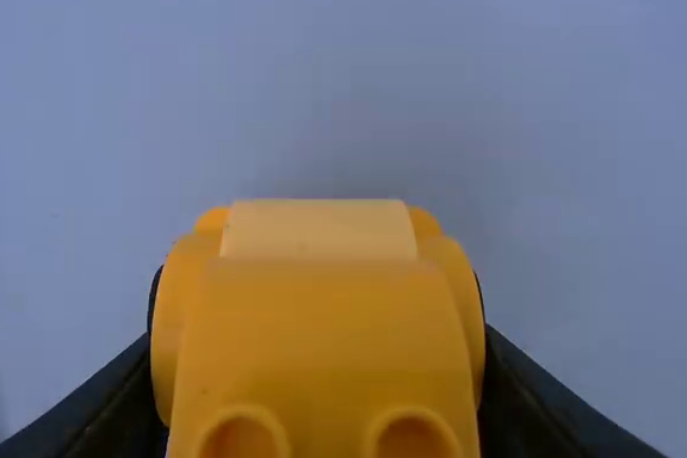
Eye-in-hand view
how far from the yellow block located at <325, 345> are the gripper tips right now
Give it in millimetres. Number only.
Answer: 31
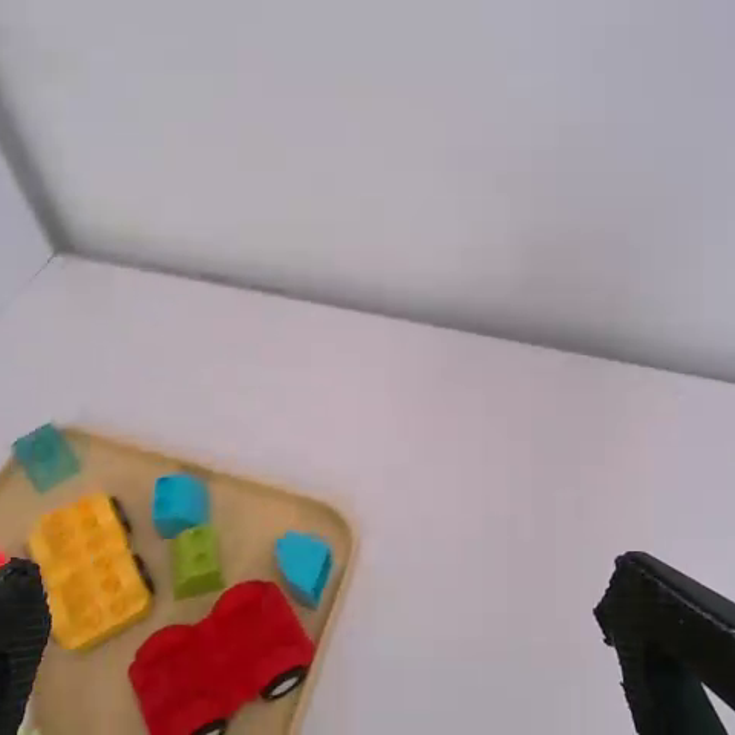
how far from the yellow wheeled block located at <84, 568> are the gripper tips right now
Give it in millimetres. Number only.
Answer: 322
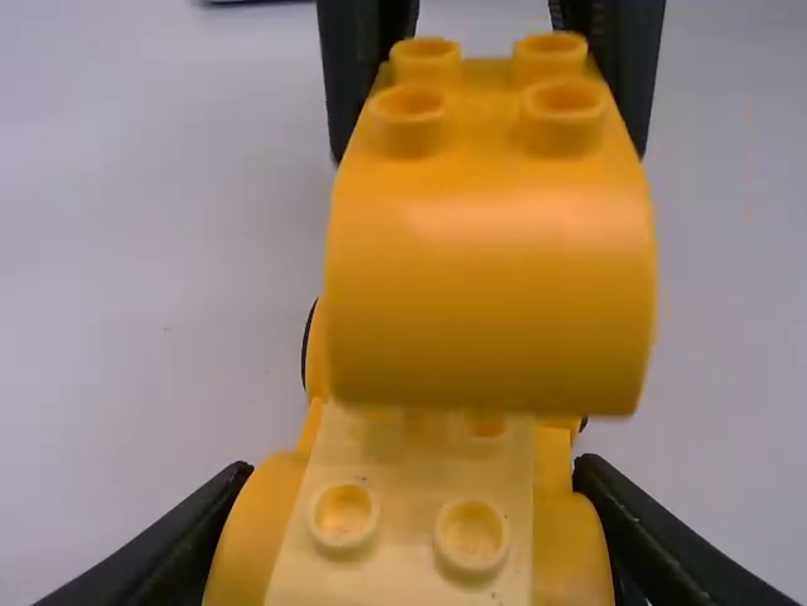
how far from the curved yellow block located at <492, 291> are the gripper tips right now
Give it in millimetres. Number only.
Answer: 57
